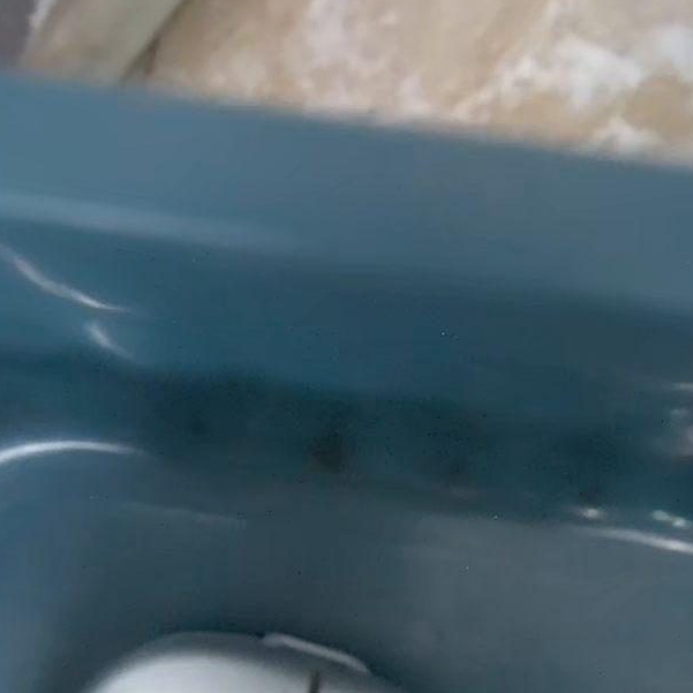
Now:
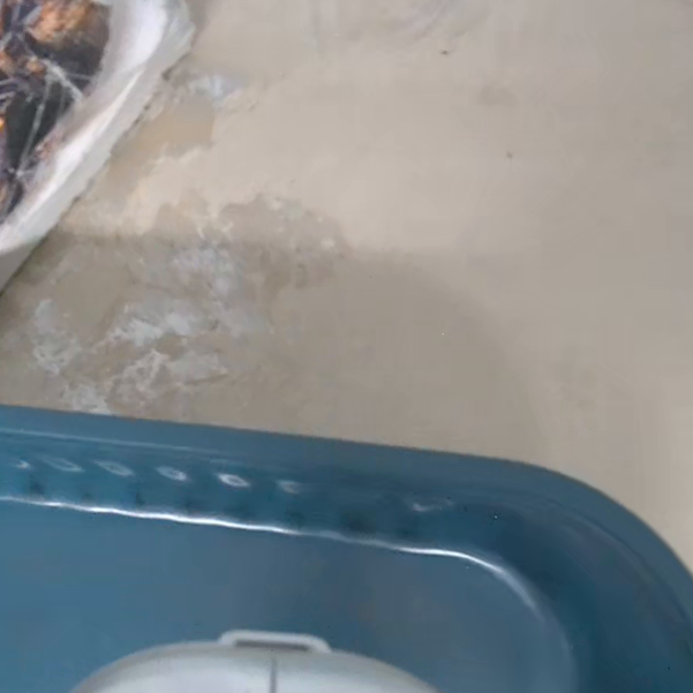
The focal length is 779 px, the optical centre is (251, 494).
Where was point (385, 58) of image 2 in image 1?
out of view
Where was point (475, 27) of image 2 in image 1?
out of view
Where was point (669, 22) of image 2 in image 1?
out of view
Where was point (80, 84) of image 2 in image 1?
out of view
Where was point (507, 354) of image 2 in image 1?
out of view
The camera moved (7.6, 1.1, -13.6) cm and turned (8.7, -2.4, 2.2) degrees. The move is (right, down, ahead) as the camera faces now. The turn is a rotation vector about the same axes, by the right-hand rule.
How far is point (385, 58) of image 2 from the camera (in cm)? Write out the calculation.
Match in image 1: out of view, so can't triangulate
Estimated depth ≈ 22.9 cm
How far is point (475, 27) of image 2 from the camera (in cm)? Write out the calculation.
Match in image 1: out of view, so can't triangulate
Estimated depth ≈ 22.6 cm
